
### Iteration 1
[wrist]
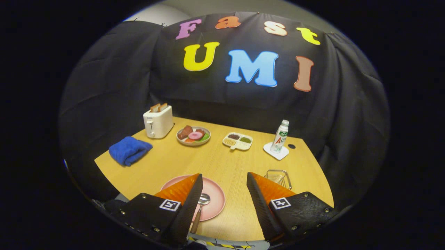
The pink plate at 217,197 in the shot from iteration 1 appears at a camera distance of 28 cm.

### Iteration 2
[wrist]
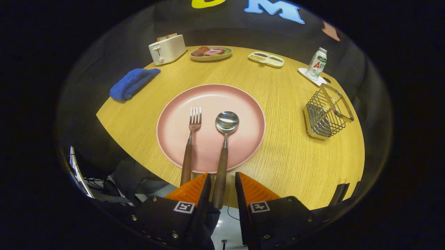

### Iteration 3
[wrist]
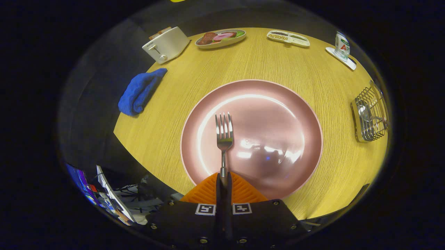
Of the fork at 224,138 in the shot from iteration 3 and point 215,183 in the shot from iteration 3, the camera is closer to point 215,183 in the shot from iteration 3.
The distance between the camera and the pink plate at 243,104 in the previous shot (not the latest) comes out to 23 cm.
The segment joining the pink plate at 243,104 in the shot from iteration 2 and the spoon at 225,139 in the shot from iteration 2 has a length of 9 cm.
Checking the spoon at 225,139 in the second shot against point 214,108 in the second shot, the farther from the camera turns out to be point 214,108 in the second shot.
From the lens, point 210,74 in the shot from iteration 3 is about 24 cm away.
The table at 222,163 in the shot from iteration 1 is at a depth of 45 cm.
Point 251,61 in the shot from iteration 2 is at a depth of 39 cm.
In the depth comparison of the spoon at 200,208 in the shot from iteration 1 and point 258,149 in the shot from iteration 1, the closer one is the spoon at 200,208 in the shot from iteration 1.
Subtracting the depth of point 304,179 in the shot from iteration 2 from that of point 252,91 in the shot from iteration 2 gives 12 cm.
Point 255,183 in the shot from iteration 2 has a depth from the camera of 11 cm.
